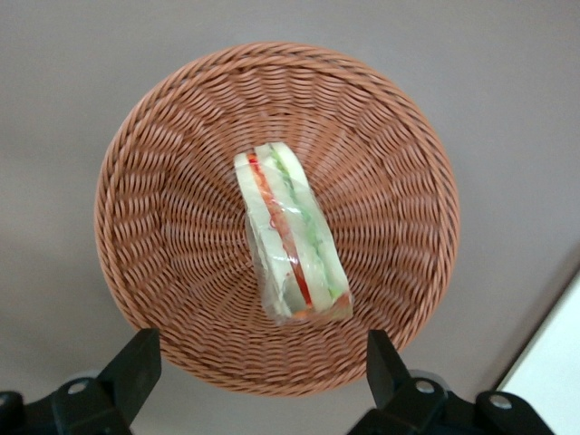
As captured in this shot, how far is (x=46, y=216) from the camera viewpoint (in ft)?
1.119

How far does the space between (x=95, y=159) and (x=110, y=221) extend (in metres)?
0.083

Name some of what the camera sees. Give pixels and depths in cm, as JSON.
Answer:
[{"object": "sandwich", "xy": [290, 236], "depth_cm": 23.6}, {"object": "basket", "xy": [163, 181], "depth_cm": 31.5}]

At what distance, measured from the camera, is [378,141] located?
298mm

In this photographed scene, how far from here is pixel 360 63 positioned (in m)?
0.252

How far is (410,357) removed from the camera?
0.363m

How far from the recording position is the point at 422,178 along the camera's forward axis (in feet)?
0.934

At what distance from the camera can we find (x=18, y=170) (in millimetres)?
331

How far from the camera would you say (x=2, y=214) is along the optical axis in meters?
0.342

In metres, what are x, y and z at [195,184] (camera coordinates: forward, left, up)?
(0.317, 0.088, 0.034)

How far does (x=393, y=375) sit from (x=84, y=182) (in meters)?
0.330

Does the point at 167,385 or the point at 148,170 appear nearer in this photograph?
the point at 148,170

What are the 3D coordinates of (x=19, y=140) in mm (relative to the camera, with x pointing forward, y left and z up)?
(325, 254, 77)

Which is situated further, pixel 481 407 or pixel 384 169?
pixel 384 169

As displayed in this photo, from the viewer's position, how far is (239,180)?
273 millimetres

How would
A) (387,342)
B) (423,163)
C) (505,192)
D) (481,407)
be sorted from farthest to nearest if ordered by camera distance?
(505,192)
(423,163)
(387,342)
(481,407)

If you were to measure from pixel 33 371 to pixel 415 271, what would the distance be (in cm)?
41.4

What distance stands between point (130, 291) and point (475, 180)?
12.70 inches
